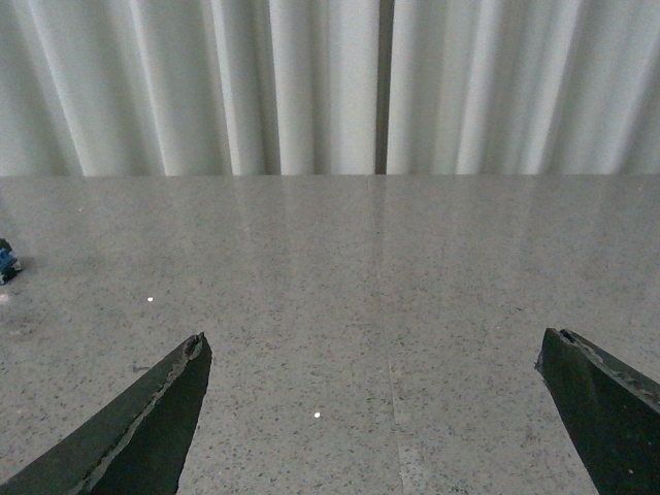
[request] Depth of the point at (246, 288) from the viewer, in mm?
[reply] About 403 mm from the camera.
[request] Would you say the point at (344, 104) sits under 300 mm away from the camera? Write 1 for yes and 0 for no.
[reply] 0
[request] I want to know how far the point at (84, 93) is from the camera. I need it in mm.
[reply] 646 mm or so.
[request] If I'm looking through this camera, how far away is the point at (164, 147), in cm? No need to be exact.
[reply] The depth is 68 cm.
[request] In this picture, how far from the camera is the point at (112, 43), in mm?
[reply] It's roughly 639 mm from the lens.
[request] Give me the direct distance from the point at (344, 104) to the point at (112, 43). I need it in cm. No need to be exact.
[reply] Approximately 38 cm.
